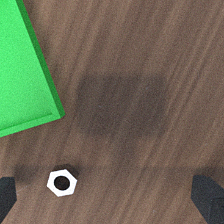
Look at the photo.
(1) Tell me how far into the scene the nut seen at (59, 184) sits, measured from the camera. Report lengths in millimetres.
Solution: Its depth is about 119 mm.
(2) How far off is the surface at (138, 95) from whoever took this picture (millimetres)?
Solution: The surface at (138, 95) sits about 109 mm away.
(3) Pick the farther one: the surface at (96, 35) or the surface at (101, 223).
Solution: Looks like the surface at (101, 223).
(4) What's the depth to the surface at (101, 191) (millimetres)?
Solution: Close to 123 mm.
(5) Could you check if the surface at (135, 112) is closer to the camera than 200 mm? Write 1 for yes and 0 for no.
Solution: 1
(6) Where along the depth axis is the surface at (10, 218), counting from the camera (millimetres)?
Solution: Somewhere near 129 mm.
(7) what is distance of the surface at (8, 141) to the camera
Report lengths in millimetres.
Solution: Close to 117 mm.
